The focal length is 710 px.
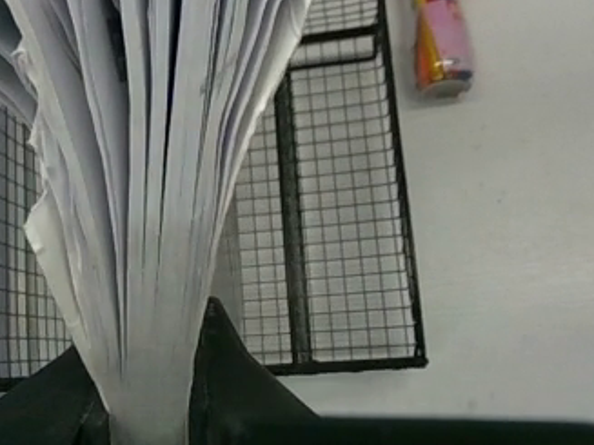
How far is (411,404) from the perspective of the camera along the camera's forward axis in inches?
21.14

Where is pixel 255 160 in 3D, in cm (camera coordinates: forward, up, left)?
(58.2, 5.0, 3.5)

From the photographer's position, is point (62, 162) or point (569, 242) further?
point (569, 242)

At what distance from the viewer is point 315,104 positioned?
587mm

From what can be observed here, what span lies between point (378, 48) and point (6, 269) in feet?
1.196

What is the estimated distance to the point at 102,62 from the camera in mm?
99

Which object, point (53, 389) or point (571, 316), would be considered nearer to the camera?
point (53, 389)

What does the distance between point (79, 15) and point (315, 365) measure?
1.423ft

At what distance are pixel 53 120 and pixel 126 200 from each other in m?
0.016

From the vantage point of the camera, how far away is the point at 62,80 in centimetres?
9.9

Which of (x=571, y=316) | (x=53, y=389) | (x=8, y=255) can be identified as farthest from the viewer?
(x=8, y=255)

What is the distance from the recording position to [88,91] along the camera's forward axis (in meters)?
0.098

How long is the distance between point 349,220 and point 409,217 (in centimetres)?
4.8

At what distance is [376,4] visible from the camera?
0.585m

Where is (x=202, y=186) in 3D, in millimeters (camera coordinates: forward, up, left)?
(100, 5, 13)

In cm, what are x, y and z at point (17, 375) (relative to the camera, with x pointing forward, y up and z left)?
(58.5, -13.2, 24.1)

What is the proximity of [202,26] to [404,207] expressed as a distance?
0.450m

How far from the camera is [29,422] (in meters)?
0.076

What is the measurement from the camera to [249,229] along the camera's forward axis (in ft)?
1.872

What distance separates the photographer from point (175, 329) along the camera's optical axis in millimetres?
99

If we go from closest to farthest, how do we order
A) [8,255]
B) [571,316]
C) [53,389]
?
[53,389]
[571,316]
[8,255]

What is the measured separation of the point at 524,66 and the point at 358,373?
0.269 meters

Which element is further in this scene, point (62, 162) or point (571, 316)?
point (571, 316)
